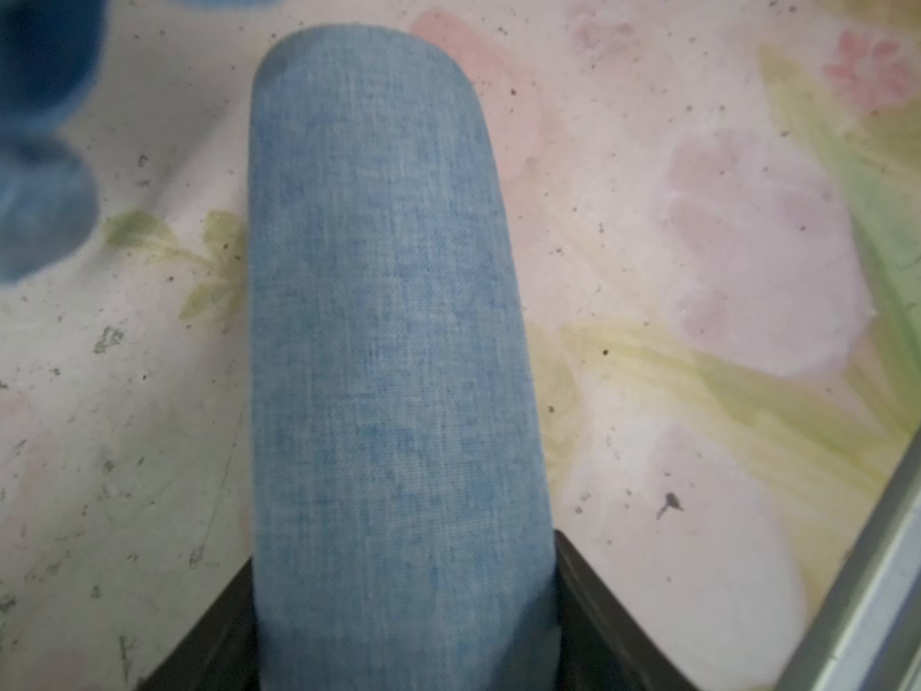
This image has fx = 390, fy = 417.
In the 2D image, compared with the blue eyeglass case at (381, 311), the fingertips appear lower.
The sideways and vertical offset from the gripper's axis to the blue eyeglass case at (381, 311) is 7mm to the left and 57mm up.
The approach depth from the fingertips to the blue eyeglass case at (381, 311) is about 11mm.
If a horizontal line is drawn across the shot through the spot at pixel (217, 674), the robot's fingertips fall above it.
